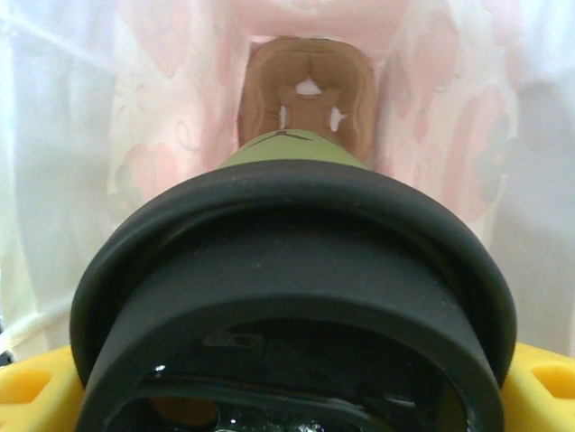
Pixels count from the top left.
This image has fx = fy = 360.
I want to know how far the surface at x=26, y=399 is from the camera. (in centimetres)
6.4 centimetres
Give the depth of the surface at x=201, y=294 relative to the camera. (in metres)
0.050 metres
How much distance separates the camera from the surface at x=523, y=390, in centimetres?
6.2 centimetres
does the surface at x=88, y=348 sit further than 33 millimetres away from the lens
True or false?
true
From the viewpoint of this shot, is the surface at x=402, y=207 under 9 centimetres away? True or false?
true
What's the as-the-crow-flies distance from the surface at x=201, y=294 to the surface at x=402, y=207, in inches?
1.3 inches
